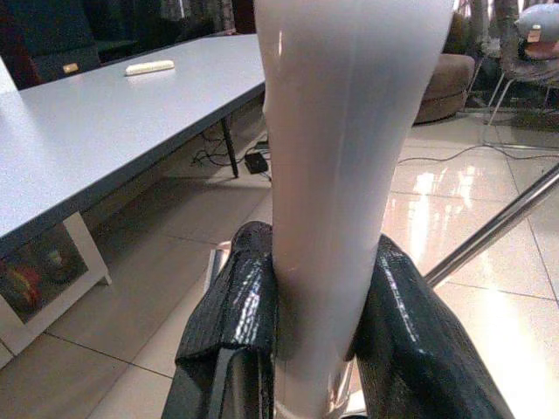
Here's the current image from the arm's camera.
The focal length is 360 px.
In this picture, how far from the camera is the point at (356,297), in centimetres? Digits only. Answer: 6.9
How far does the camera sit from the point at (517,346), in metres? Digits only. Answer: 0.852
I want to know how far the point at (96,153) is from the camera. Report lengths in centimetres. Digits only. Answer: 42.8
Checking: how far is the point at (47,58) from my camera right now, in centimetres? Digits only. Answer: 104.1
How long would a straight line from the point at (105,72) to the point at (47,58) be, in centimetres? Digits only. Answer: 22.3
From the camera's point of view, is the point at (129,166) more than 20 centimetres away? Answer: Yes.
